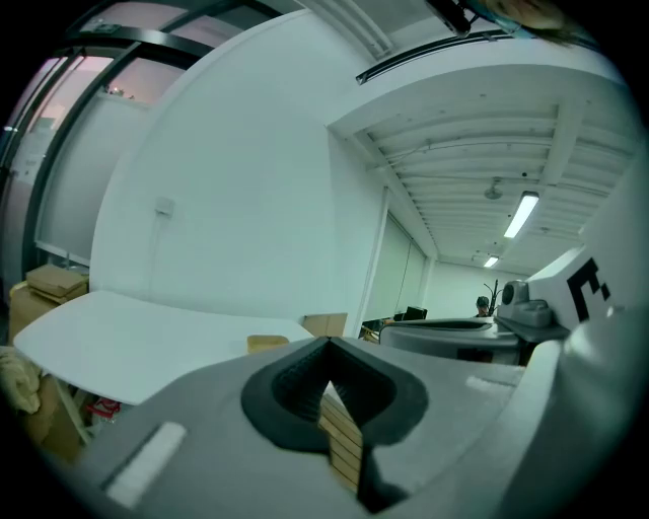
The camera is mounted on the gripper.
Prompt: Which one is more in the foreground, the surface at <414, 209> or the surface at <350, 191>?
Response: surface at <350, 191>

Prompt: Does the surface at <395, 231> appear closer to the camera than the surface at <237, 296> in this picture?
Response: No.

Prompt: Give me the depth of the surface at <188, 207>. In feet, please. Leave out the unit.
Response: 2.0

Prompt: Range to the surface at <267, 244> (feet)? Leave out the unit.
Response: 3.1

